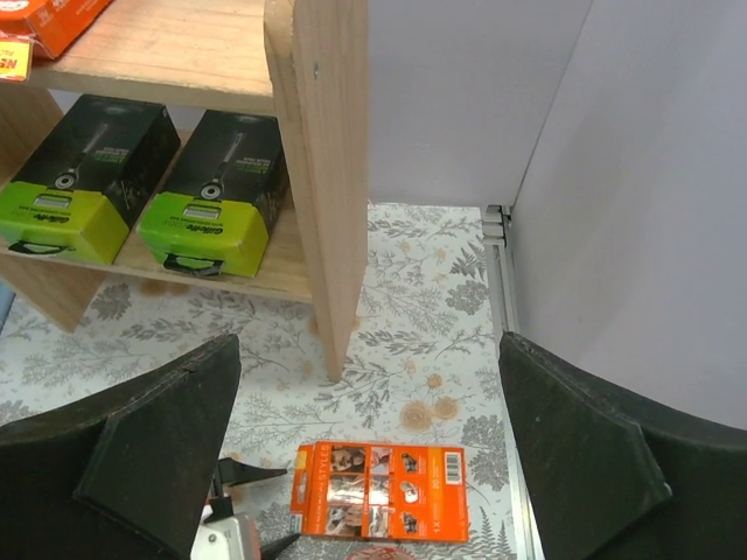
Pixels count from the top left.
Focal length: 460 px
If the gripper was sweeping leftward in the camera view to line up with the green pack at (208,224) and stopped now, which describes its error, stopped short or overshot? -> stopped short
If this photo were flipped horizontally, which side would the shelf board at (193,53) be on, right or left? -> right
